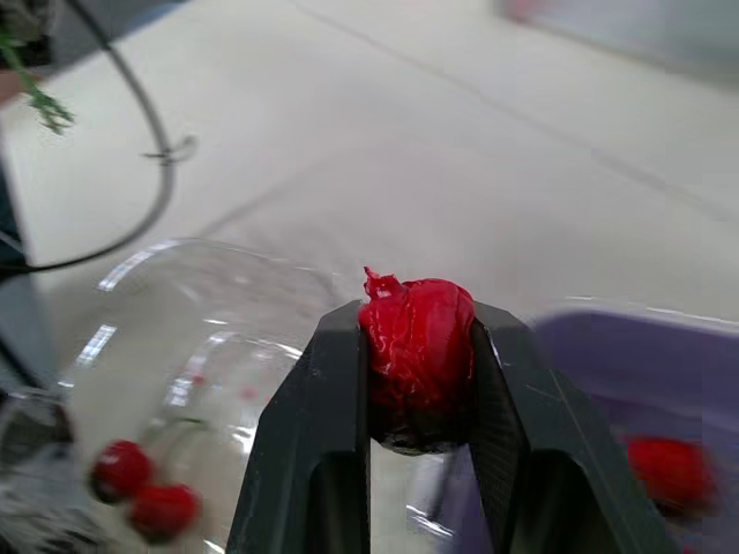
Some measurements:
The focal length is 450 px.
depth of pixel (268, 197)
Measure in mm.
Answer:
Estimated at 375 millimeters.
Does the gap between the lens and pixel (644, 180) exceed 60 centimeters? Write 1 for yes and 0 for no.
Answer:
0
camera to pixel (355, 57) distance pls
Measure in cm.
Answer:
Estimated at 47.1 centimeters.
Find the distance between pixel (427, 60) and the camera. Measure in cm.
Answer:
43.2 centimeters.
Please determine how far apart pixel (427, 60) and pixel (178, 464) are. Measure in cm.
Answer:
Roughly 39.7 centimeters in a straight line.
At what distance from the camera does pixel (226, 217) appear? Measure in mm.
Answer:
It's roughly 374 millimeters from the lens.
